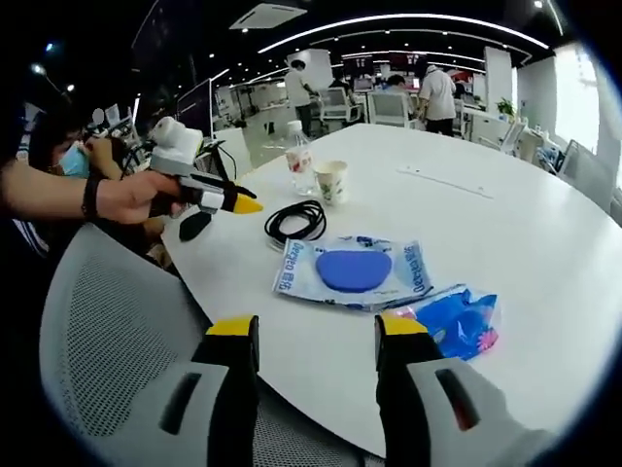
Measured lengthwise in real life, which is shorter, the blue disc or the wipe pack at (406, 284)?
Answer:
the blue disc
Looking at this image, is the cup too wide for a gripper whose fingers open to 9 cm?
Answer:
no
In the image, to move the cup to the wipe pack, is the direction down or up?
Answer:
down
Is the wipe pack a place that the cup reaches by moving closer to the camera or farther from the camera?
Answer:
closer
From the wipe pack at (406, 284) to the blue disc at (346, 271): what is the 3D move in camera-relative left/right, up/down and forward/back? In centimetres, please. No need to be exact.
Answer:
left 8 cm, up 1 cm and forward 3 cm
